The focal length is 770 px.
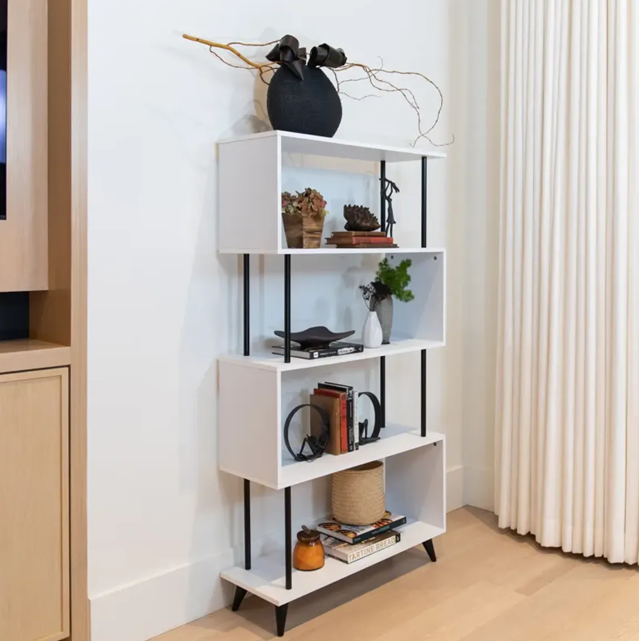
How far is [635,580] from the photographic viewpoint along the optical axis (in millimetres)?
2537

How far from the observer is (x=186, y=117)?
2198mm

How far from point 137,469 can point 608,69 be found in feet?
6.58

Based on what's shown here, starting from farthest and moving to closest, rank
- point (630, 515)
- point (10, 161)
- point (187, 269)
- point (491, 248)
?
point (491, 248), point (630, 515), point (187, 269), point (10, 161)

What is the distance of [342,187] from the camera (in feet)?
8.84

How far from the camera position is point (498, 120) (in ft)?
10.2

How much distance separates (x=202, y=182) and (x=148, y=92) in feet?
0.95

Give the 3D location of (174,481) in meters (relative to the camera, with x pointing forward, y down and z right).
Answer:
(2.22, 0.47, -0.42)

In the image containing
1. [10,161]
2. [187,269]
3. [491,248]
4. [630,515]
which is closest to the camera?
[10,161]

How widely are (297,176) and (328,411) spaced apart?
0.78 meters

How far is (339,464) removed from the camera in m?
2.34

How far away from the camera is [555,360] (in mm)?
2748

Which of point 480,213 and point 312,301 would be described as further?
point 480,213

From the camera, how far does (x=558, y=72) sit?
8.95ft

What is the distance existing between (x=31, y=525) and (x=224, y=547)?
77cm

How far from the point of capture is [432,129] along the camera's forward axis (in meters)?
3.07

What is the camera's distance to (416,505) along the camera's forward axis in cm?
275

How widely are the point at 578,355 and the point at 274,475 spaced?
48.3 inches

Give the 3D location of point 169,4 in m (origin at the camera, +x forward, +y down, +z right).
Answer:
(2.15, -0.88, -0.42)

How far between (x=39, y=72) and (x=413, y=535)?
184 cm

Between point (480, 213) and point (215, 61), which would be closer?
point (215, 61)

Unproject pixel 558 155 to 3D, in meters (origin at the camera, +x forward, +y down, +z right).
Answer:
(2.73, -0.59, 0.85)
